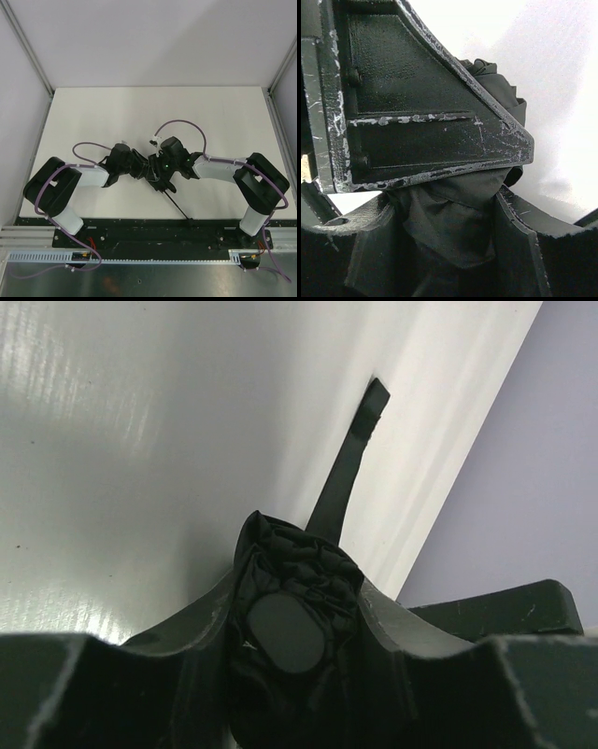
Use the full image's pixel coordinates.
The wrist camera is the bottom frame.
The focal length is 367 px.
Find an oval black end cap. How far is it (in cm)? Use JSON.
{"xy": [286, 631], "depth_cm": 9.5}
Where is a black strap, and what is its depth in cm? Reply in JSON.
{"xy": [350, 464], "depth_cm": 24.4}
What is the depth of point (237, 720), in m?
0.091
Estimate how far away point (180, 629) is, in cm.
8.4
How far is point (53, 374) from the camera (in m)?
0.084
